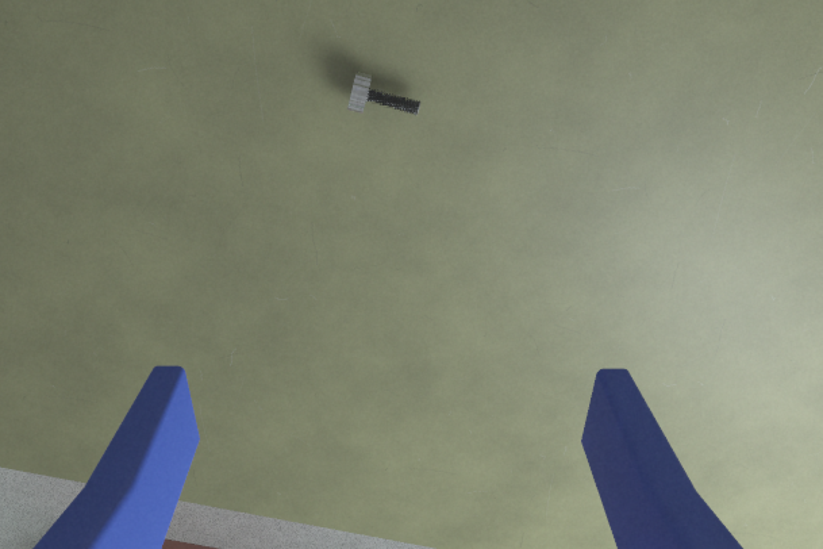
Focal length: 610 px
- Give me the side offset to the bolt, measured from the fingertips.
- Left: 7 mm
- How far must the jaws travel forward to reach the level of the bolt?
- 199 mm
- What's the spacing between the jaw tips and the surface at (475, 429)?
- 319 mm
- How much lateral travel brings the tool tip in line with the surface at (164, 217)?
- Left: 131 mm
